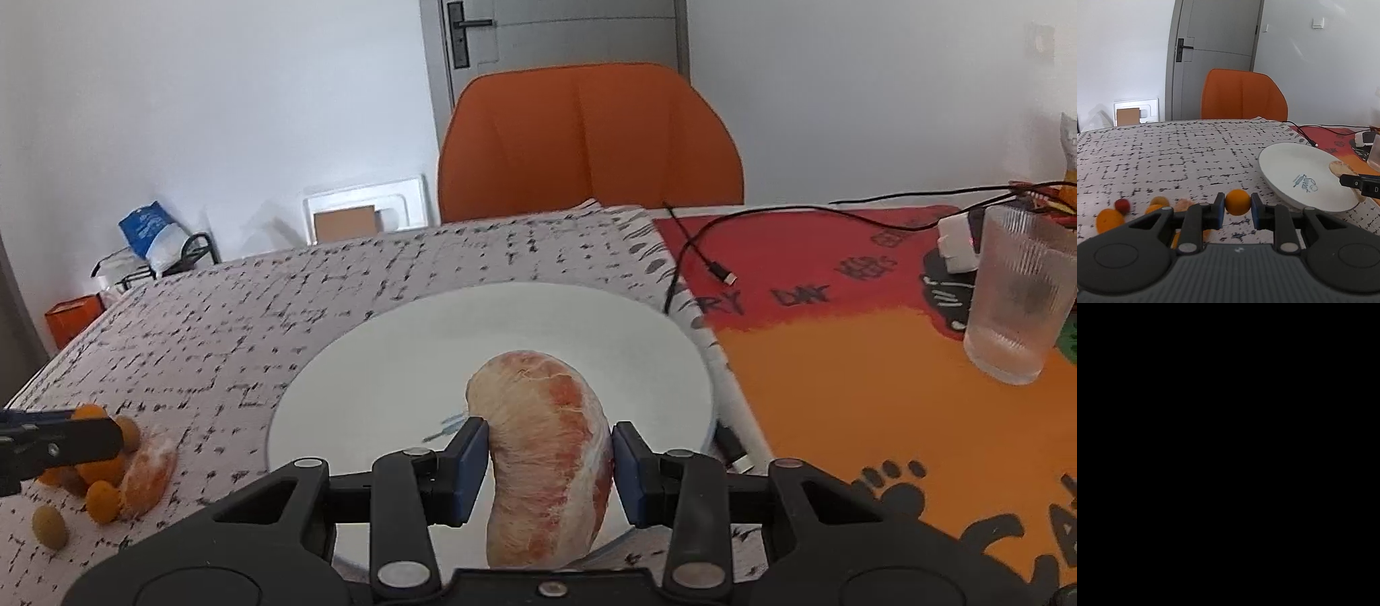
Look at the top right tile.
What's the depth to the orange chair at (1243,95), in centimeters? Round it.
About 84 cm
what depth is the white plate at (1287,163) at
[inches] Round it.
About 13 in
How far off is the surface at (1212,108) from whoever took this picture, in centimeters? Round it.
About 70 cm
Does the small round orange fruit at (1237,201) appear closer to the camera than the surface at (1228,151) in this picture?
Yes
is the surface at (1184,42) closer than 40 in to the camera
No
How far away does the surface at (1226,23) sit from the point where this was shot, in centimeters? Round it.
About 135 cm
